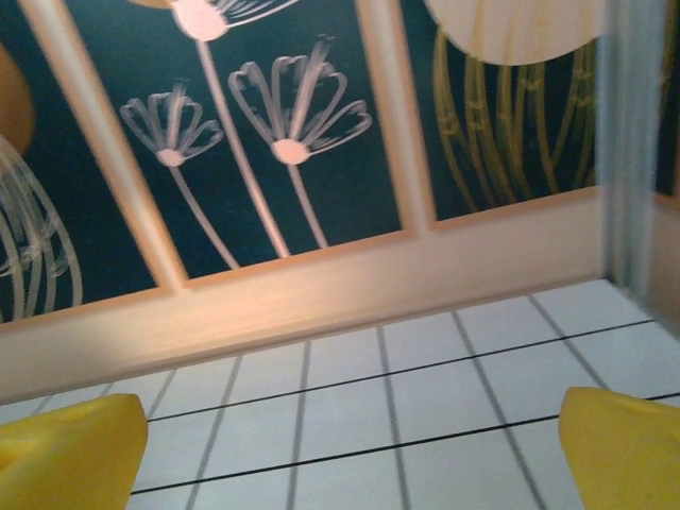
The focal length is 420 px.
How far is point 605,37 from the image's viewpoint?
0.460 metres

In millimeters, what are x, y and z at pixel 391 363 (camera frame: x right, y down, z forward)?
(61, 122, 492)

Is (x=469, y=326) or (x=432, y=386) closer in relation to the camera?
(x=432, y=386)

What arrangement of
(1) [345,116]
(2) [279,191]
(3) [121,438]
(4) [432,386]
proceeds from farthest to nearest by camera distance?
(2) [279,191] → (1) [345,116] → (4) [432,386] → (3) [121,438]

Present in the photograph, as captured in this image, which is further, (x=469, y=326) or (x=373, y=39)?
(x=469, y=326)

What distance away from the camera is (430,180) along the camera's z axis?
1.734 ft

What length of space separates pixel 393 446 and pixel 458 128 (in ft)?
1.192

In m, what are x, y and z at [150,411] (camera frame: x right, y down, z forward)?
(-0.239, 0.192, 0.526)

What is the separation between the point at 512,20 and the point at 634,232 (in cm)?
29.2

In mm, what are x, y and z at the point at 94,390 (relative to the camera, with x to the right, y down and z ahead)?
(-355, 189, 600)

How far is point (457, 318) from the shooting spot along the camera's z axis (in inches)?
21.26

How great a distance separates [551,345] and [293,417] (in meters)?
0.292

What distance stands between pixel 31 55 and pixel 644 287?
2.539ft

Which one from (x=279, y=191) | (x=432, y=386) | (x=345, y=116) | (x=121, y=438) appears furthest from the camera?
(x=279, y=191)

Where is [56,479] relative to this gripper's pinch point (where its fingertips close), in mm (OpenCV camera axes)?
(-48, 2, -25)

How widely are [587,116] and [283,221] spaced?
1.288ft

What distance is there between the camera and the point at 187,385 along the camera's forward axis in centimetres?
55.6

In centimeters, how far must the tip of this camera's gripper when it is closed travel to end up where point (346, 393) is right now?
39.2

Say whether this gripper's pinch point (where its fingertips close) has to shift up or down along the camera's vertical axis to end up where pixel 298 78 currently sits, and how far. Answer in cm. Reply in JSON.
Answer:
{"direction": "up", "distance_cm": 24.3}

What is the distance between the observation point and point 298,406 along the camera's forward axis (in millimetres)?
470

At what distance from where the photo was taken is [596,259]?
56.4 centimetres

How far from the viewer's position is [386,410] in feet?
1.413

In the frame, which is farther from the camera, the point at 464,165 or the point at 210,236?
the point at 210,236

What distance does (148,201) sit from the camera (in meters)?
0.540

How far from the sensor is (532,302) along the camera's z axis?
531 mm

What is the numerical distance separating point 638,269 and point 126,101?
659 millimetres

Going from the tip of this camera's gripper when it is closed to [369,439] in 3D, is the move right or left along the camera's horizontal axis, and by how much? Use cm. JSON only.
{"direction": "right", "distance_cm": 2.6}
